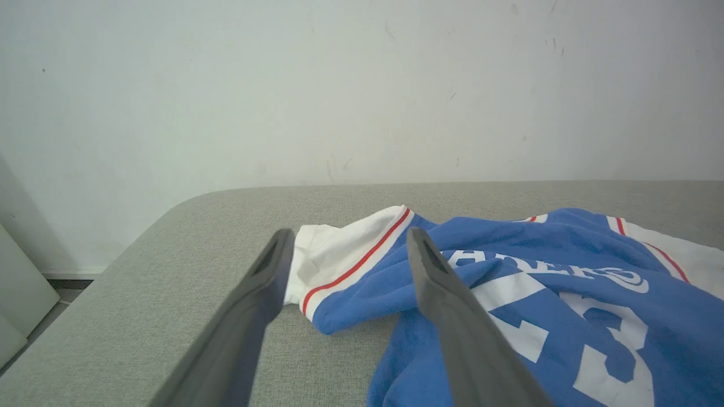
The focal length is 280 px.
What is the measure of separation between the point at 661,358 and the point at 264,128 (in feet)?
1.975

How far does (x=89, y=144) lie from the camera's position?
577mm

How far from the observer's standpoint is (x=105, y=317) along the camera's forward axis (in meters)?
0.258

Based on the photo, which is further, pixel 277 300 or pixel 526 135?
pixel 526 135

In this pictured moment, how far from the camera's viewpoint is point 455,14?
0.453m

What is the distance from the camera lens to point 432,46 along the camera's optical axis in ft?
1.563

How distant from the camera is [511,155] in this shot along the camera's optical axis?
0.568 m

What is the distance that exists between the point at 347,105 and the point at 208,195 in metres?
0.307

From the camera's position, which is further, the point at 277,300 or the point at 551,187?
the point at 551,187

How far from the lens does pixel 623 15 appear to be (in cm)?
44.1

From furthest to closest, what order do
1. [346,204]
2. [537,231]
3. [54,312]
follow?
[54,312] > [346,204] > [537,231]

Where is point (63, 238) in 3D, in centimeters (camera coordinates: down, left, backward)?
(9.6, 82.4, -72.2)

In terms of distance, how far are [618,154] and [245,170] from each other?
0.782m

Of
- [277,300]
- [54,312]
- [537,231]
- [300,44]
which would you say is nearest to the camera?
[277,300]

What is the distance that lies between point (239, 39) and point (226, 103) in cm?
11.6

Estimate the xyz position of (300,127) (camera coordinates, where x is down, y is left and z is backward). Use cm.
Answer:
(-14.9, 12.1, -55.3)

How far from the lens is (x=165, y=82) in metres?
0.515

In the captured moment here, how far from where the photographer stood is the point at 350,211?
0.384m

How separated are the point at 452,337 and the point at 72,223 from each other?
1.003 meters

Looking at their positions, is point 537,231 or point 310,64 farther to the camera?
point 310,64

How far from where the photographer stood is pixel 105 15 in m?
0.461

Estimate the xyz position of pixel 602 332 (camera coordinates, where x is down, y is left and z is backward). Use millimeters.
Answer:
(83, -154, -168)

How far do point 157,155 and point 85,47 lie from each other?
0.222 m
